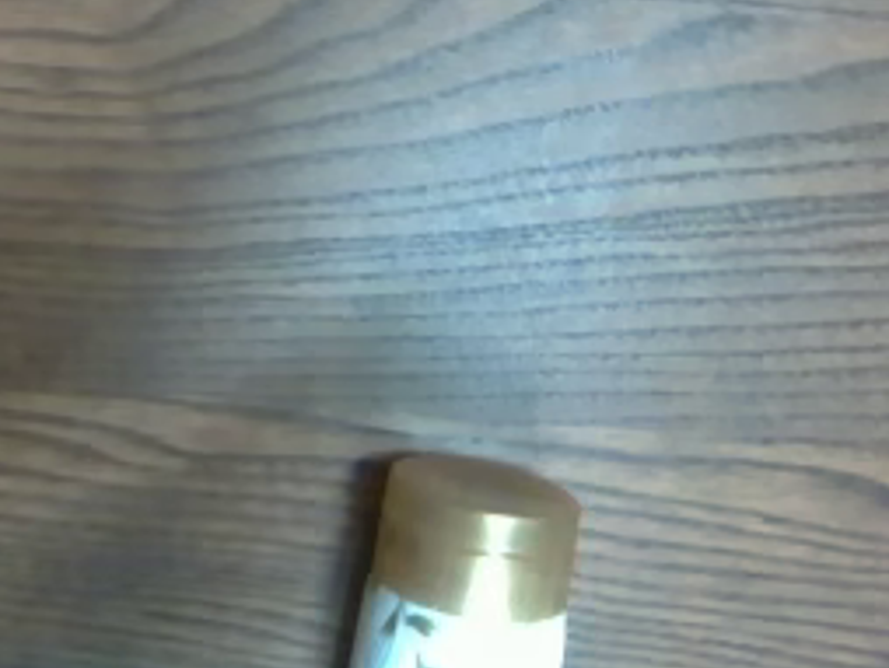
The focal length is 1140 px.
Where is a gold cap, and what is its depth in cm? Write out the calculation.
Location: (474, 522)
Opposite edges: (383, 522), (576, 555)
Span in the image = √((576 − 383)² + (555 − 522)²) = 196 px
Physical span ≈ 4.6 cm
Distance from the camera = focal length × physical span ÷ span in the image = 1140 × 4.6 ÷ 196 = 26.8 cm
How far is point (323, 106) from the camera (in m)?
0.311
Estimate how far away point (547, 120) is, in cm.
31.3
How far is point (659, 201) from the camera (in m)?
0.313
